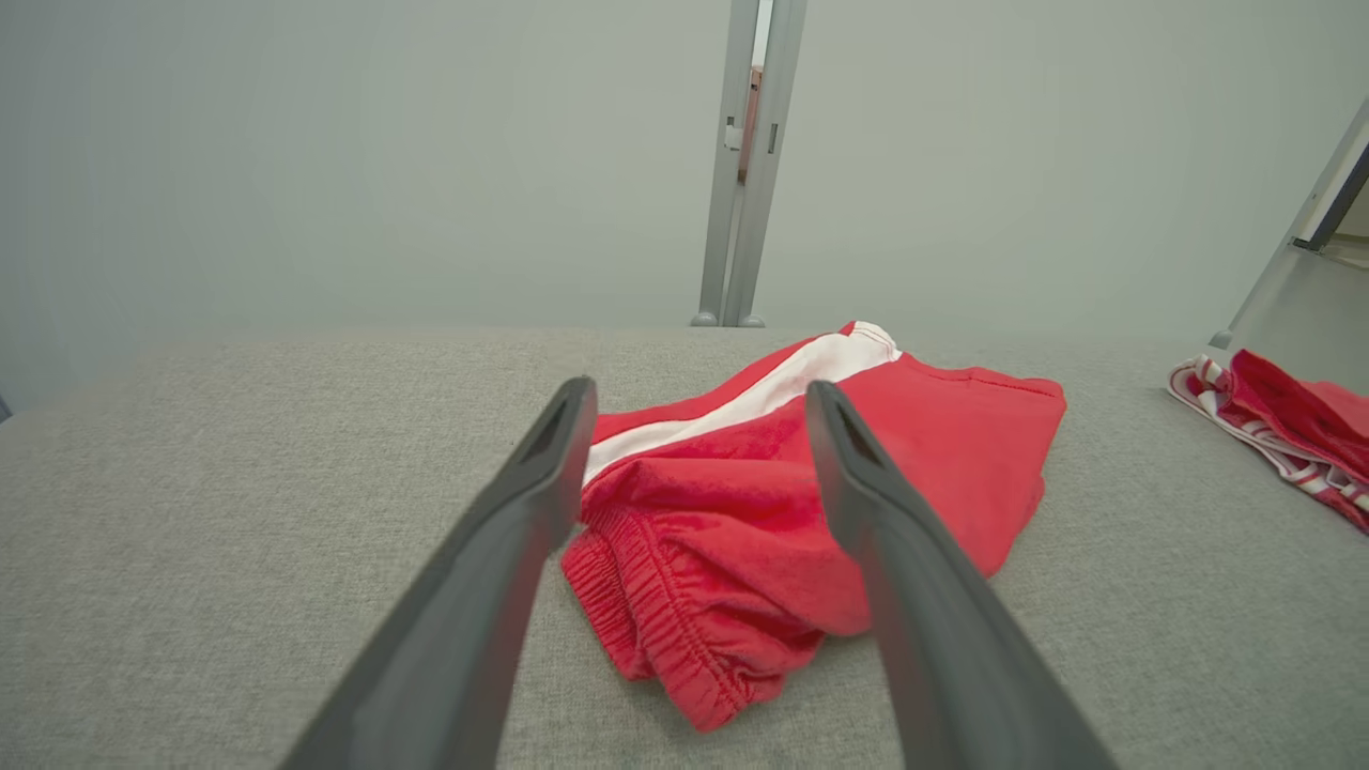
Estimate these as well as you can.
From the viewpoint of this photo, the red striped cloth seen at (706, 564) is 0.170 metres away.
